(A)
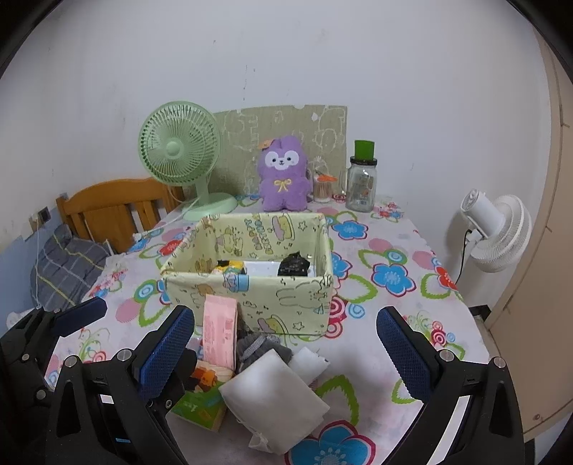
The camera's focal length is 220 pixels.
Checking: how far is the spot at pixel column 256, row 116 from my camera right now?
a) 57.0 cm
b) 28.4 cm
a

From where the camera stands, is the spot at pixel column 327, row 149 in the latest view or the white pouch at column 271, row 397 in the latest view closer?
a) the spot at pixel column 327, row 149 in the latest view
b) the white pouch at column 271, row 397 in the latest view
b

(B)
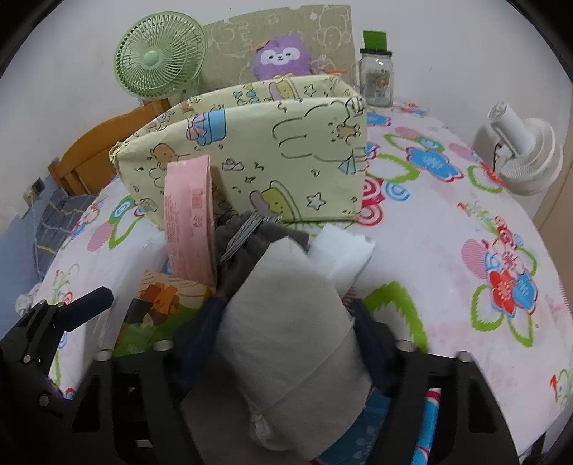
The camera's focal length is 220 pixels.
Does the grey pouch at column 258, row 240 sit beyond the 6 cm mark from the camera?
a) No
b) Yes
b

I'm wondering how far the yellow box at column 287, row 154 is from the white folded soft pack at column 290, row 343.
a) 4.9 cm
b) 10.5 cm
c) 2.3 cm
b

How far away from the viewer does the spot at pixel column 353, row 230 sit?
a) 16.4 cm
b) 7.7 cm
a

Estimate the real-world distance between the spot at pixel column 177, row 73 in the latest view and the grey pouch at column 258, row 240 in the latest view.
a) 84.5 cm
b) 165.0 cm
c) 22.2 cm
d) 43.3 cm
d

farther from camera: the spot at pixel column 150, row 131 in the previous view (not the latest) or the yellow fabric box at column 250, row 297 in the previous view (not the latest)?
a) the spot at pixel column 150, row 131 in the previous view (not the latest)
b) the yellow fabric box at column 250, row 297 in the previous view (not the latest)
a

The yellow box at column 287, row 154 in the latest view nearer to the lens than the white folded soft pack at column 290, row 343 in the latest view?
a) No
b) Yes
a

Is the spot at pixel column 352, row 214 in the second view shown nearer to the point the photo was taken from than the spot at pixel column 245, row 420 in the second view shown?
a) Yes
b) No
b

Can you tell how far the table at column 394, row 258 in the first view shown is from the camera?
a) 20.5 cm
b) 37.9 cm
b

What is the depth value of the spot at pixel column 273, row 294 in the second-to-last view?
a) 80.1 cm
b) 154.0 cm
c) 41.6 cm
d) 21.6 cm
d

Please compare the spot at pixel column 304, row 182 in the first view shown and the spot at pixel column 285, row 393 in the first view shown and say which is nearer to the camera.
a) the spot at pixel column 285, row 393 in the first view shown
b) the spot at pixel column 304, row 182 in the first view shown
a

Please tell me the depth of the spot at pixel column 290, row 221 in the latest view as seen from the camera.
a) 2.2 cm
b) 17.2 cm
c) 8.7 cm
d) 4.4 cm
b

